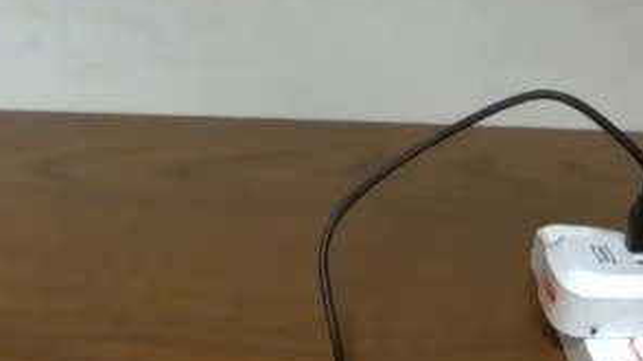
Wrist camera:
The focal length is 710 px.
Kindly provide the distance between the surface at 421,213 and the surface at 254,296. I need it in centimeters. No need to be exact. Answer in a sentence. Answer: The distance from the surface at 421,213 to the surface at 254,296 is 14 centimeters.
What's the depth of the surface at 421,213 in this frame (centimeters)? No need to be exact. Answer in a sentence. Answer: The estimated depth of the surface at 421,213 from the camera is 48 centimeters.
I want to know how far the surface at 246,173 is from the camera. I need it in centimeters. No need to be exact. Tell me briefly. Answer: The surface at 246,173 sits 52 centimeters from the camera.
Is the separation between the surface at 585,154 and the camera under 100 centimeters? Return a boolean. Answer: True
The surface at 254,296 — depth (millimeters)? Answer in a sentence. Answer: The range from the camera to the surface at 254,296 is 393 millimeters.
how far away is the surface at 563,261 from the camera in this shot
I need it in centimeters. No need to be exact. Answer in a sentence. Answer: The distance between the lens and the surface at 563,261 is 34 centimeters.
